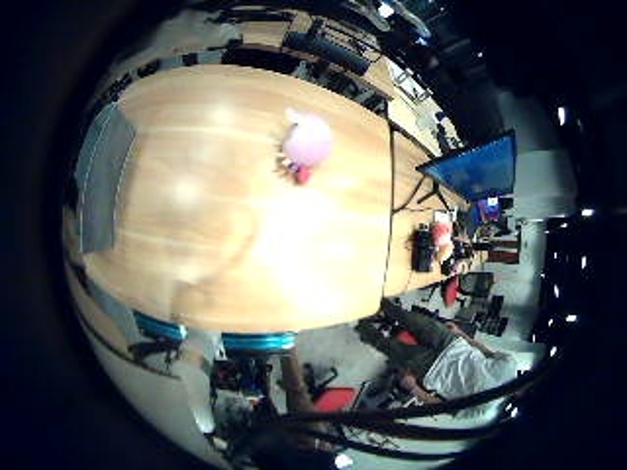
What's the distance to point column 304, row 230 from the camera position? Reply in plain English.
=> The z-distance from the camera to point column 304, row 230 is 35.6 centimeters.
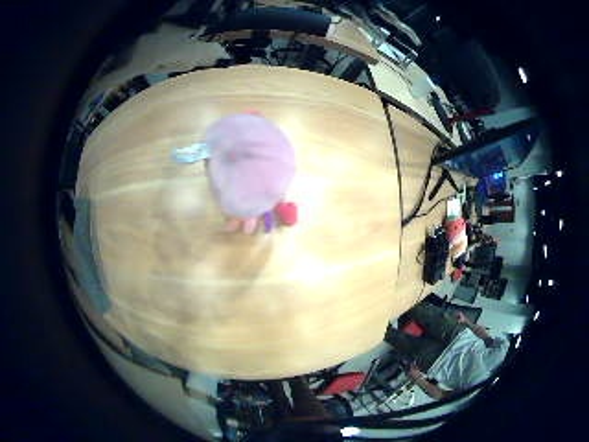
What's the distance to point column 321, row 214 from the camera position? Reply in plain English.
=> The z-distance from the camera to point column 321, row 214 is 23.3 centimeters.
